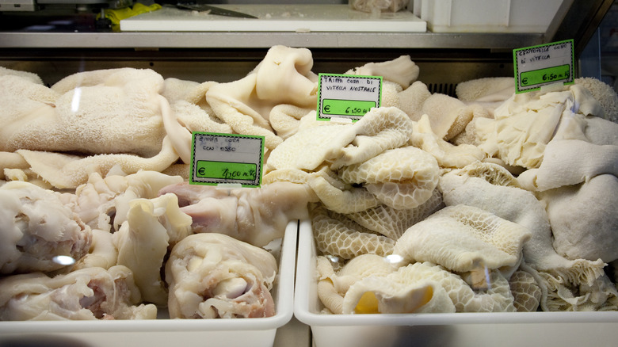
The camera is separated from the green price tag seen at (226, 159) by 86 cm.
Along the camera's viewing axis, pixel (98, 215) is 85 cm out.
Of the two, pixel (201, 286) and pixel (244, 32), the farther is pixel (244, 32).
